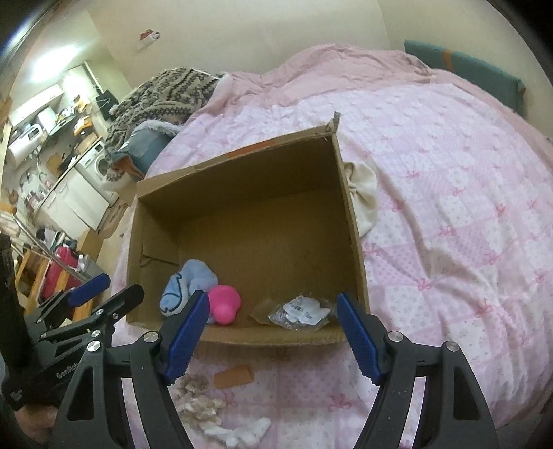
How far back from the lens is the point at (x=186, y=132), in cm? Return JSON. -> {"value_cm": 64.0}
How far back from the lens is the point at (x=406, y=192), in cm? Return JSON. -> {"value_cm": 29.0}
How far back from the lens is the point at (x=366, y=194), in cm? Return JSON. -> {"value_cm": 29.1}
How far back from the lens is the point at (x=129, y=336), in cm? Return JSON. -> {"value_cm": 30.0}
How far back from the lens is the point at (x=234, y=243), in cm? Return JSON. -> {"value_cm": 30.6}
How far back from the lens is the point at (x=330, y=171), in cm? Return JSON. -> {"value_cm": 23.8}
